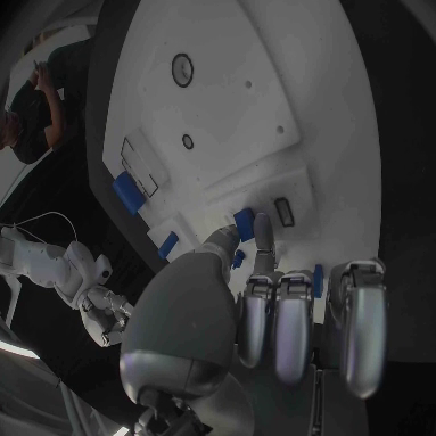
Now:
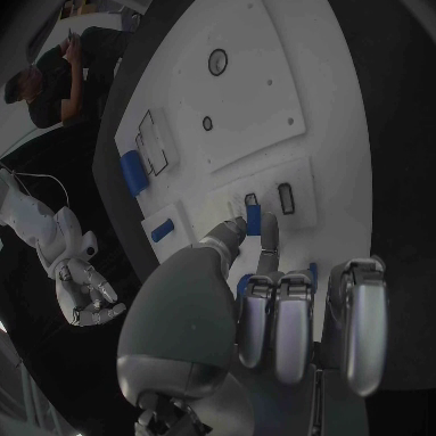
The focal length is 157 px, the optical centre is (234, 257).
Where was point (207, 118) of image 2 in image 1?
[186, 136]
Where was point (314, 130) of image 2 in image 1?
[310, 134]
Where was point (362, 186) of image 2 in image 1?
[368, 192]
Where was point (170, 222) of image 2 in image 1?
[173, 235]
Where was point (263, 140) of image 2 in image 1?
[251, 154]
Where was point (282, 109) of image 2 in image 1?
[269, 116]
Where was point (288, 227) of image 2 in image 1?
[289, 234]
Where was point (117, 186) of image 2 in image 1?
[117, 201]
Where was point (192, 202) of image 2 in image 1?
[191, 214]
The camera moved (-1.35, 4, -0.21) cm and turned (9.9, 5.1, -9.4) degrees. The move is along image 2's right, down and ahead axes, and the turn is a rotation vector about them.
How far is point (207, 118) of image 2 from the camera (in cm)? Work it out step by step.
Match in image 1: (186, 136)
Lens distortion: too large to triangulate
Estimated depth ≈ 13.2 cm
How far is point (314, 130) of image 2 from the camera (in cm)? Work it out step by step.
Match in image 1: (310, 134)
Lens distortion: too large to triangulate
Estimated depth ≈ 9.9 cm
